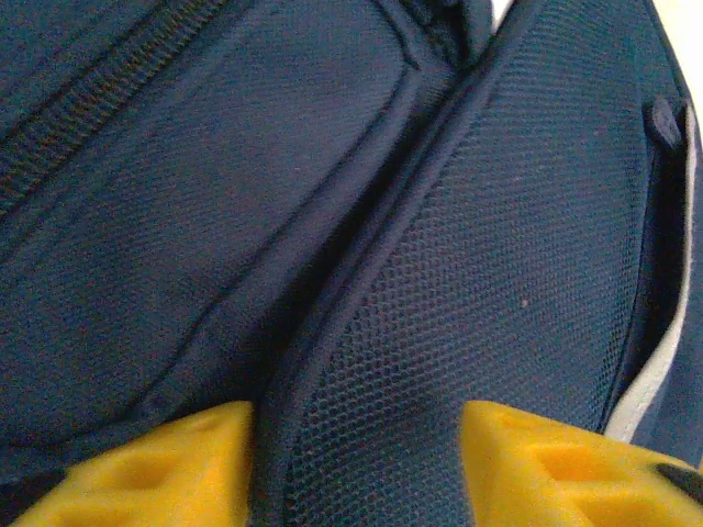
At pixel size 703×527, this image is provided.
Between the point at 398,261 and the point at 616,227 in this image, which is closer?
the point at 398,261

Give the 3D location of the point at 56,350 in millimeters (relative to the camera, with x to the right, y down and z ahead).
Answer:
(-49, 15, 71)

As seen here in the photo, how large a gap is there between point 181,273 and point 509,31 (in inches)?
4.50

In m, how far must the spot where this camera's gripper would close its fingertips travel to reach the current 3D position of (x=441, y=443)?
0.03

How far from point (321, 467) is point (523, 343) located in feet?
0.23

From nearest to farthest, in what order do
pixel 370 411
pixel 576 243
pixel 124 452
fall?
pixel 124 452
pixel 370 411
pixel 576 243

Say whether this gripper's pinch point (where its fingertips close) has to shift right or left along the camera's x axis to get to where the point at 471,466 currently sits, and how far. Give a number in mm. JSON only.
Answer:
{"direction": "right", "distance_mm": 23}

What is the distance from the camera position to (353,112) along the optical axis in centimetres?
10.1

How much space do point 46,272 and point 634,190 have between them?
186 millimetres

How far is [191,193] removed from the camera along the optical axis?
0.08 metres

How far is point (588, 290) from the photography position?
0.14 m

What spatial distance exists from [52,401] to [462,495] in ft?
0.31

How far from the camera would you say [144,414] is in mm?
77

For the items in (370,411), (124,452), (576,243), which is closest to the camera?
(124,452)

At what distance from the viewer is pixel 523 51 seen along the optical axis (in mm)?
127

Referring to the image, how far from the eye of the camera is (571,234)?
139mm

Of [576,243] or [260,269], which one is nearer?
[260,269]

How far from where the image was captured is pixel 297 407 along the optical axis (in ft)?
0.27

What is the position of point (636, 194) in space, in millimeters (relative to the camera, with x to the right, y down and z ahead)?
(109, -26, 164)

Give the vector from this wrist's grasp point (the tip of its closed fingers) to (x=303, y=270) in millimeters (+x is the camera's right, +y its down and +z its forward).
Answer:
(-12, -33, 2)

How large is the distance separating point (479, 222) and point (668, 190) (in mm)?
119

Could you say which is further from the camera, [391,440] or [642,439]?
[642,439]

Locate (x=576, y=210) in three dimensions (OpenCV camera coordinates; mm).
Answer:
(74, -17, 141)

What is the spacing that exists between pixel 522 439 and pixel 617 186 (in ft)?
0.41

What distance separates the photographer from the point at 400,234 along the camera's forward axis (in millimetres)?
99

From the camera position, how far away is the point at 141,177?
0.08 m

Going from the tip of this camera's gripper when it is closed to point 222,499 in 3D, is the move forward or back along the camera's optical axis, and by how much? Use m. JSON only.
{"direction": "back", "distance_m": 0.021}
